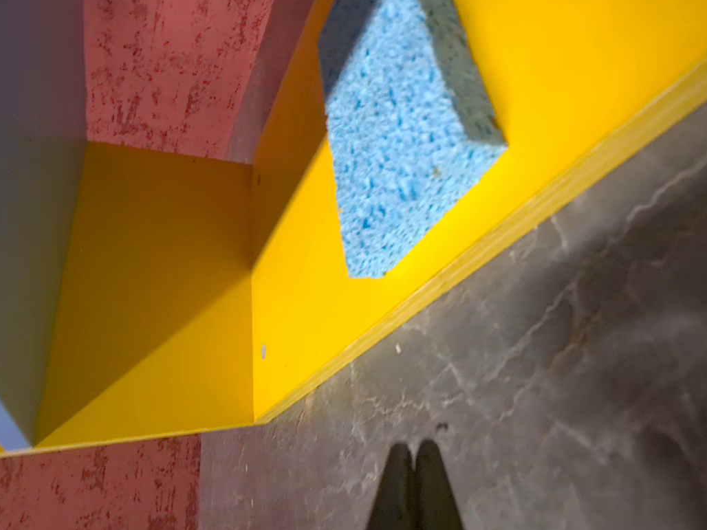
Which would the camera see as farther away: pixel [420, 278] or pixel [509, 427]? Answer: pixel [420, 278]
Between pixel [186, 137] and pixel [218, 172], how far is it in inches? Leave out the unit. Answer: 11.3
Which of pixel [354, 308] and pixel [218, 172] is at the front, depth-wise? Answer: pixel [354, 308]
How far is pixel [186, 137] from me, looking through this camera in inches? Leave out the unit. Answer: 25.5
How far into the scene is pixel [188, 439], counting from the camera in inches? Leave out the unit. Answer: 26.5
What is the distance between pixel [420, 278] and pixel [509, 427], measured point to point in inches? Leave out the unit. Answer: 2.0
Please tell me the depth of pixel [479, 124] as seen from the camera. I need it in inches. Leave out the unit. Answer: 4.6
